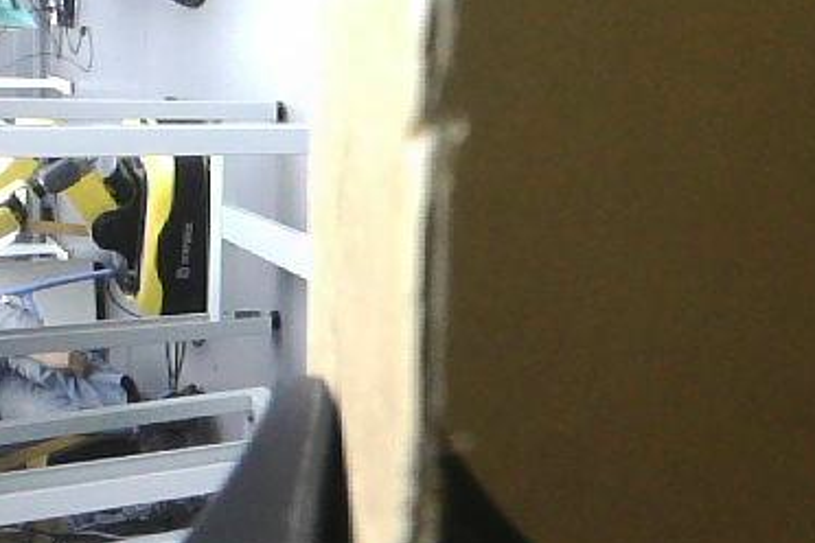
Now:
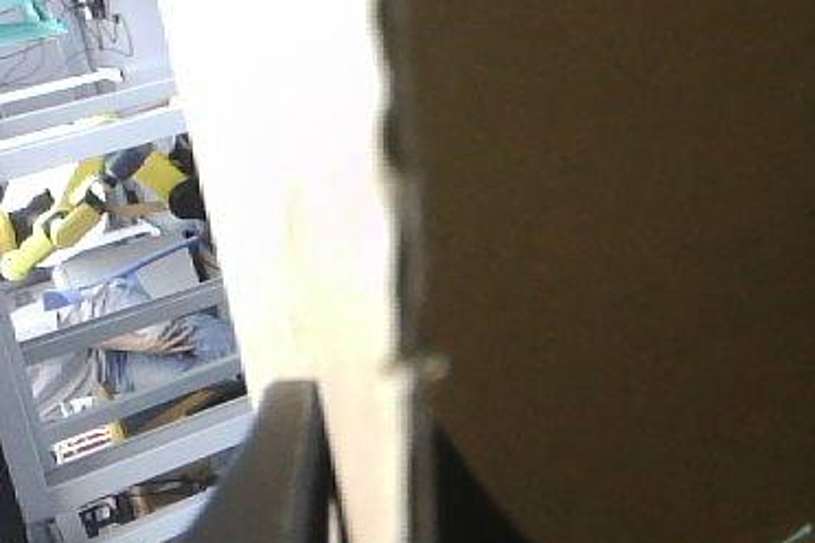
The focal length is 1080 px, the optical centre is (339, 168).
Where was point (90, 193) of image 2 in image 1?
[14, 198]
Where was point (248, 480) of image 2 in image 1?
on the gripper
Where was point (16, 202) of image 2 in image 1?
out of view
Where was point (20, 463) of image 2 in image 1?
out of view
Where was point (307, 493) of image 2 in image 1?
on the gripper
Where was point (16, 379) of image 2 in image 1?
out of view
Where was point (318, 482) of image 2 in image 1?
on the gripper
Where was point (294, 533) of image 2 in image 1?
on the gripper
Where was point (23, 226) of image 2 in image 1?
out of view
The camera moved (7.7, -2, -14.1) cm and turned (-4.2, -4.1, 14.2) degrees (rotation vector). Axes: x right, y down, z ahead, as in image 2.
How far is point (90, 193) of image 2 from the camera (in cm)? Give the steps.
In image 1: (14, 198)
Lens distortion: small
Corrected for the turn = (14, 198) rotated by (4.2, 4.1, -14.2) degrees = (104, 188)
Disparity in x = 104 - 90 = 14 px
Pixels from centre = 104 - 339 = -235 px
Depth = (focal length * move right - pixels from centre * move ahead) / disparity = (1080 * 7.7 - (-235) * (-14.1)) / 14 = (8316 - 3313.5) / 14 = 5002.5 / 14 = 357.3 cm
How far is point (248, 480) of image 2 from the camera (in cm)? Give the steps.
In image 1: it moves with the camera, so can't triangulate
Depth by eye ≈ 9.2 cm
